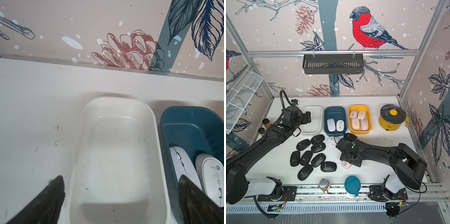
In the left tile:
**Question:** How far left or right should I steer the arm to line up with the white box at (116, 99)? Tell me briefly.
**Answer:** Roughly 9 millimeters left.

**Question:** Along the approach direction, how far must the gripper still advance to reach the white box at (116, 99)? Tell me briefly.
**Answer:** Estimated 219 millimeters.

